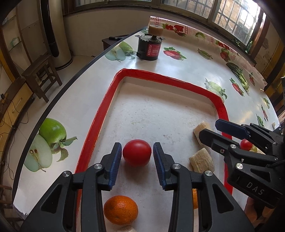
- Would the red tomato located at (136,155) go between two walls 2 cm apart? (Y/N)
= N
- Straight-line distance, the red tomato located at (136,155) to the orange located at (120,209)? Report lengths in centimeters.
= 6.0
